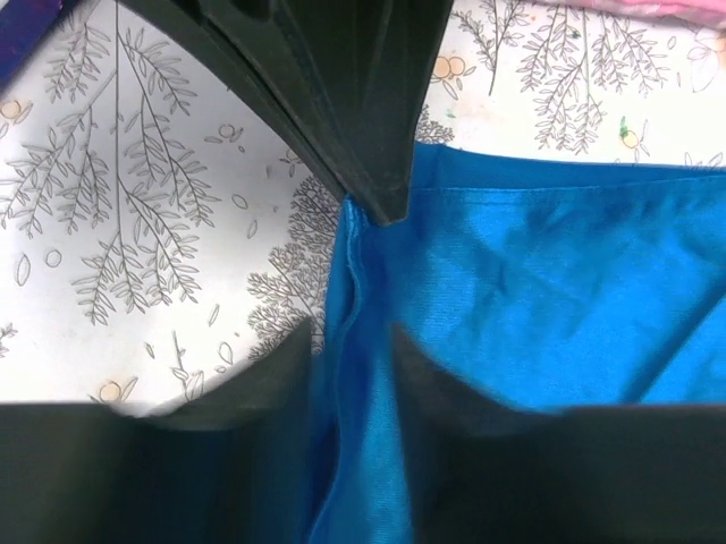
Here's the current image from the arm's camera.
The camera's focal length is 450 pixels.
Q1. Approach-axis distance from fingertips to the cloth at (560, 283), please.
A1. 3.4cm.

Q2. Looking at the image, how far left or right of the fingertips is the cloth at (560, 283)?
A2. Roughly 8.7cm to the right for the cloth at (560, 283).

